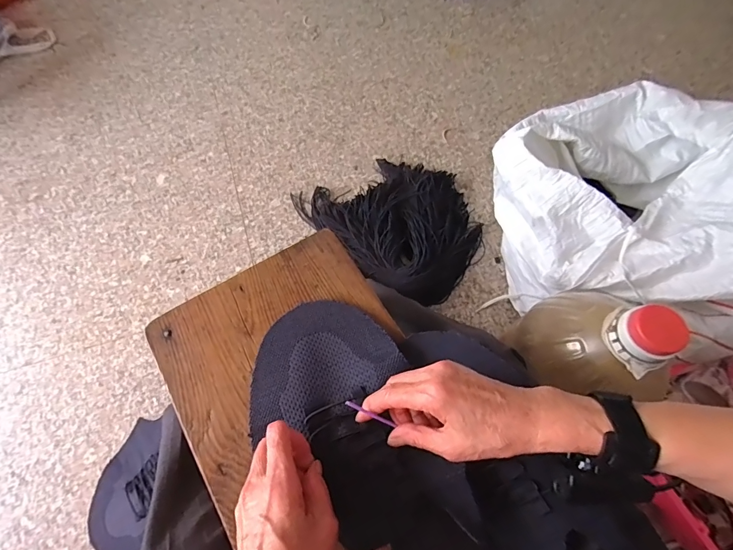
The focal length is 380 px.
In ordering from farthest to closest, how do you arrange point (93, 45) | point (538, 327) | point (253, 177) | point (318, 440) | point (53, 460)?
point (93, 45) > point (253, 177) > point (53, 460) > point (538, 327) > point (318, 440)

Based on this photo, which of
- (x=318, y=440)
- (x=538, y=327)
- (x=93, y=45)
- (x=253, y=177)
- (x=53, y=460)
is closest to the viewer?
(x=318, y=440)

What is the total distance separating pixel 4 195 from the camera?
3.188ft

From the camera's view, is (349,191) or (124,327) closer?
(124,327)

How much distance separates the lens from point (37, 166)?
1010 millimetres

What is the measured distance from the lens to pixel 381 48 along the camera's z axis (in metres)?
1.19

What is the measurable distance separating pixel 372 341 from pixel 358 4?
4.252 feet

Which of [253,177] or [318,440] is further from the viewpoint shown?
[253,177]

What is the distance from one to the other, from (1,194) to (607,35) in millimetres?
1787

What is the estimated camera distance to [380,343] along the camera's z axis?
0.39 meters

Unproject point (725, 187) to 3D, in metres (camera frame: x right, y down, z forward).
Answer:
(0.621, -0.151, 0.655)

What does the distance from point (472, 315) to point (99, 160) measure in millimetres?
1053

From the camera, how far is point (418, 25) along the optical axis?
48.05 inches

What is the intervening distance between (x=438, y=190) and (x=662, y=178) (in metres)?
0.51

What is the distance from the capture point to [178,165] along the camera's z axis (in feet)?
3.33

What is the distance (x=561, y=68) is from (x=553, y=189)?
0.67m

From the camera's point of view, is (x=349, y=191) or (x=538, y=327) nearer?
(x=538, y=327)

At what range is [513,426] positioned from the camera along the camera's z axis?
0.970 feet

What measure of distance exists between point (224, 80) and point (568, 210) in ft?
3.33

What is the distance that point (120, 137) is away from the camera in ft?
3.45

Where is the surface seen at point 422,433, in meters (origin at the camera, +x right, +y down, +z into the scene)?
(0.049, 0.138, 0.329)

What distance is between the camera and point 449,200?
3.099 ft

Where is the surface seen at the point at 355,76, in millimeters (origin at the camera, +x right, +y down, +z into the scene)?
(-33, -601, 1145)
